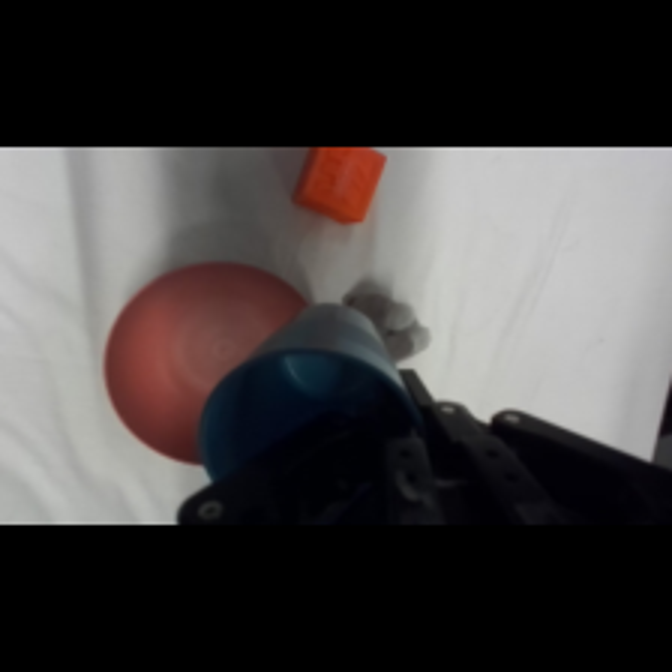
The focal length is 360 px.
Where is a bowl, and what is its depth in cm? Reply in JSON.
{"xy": [178, 358], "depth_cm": 33.4}
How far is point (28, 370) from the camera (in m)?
0.31
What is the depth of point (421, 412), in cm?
12.0
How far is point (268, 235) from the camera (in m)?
0.34
